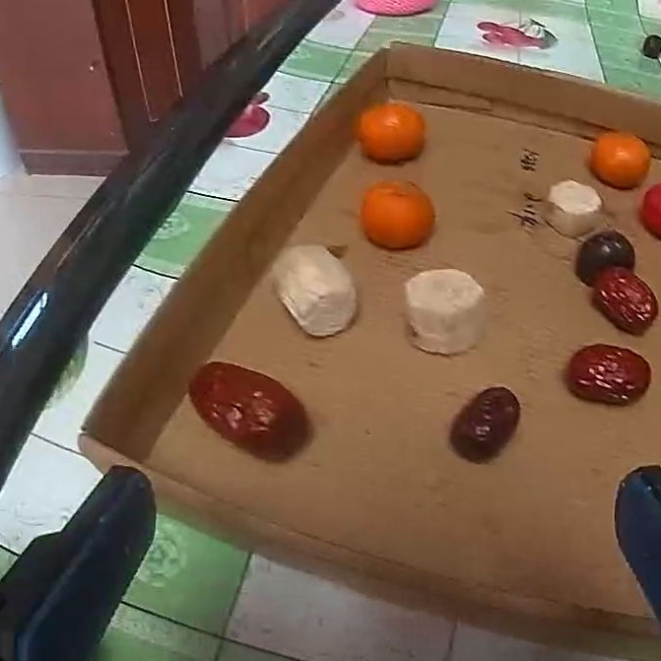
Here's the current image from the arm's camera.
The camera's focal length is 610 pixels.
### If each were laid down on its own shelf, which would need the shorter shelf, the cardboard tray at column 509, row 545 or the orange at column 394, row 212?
The orange.

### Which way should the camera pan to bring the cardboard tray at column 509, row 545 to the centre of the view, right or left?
Right.

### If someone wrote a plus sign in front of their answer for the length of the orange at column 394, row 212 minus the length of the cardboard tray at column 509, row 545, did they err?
Yes.

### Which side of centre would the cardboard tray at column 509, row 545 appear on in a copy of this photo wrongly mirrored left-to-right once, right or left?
Left.

